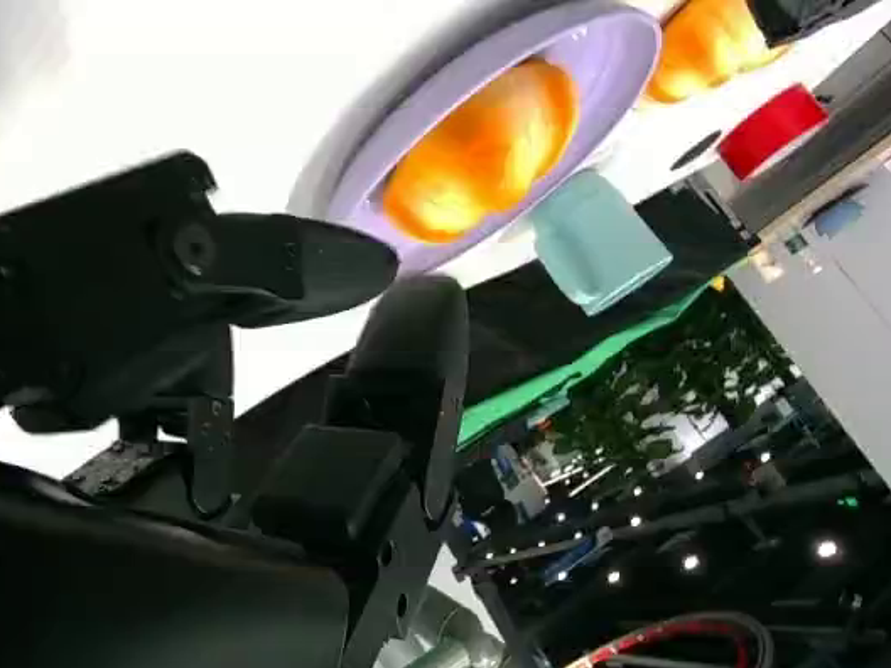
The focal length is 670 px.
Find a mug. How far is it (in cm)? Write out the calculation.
Location: (594, 240)
Edges: (551, 276), (634, 210)
Size in the image = √((634 - 551)² + (276 - 210)²) = 106 px
Physical size ≈ 8.1 cm
Depth = focal length · physical size / size in the image = 670 · 8.1 / 106 = 51.2 cm
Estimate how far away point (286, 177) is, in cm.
27.9
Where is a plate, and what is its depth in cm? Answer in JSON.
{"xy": [608, 51], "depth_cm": 31.4}
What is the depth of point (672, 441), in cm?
453.2
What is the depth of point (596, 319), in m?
1.044
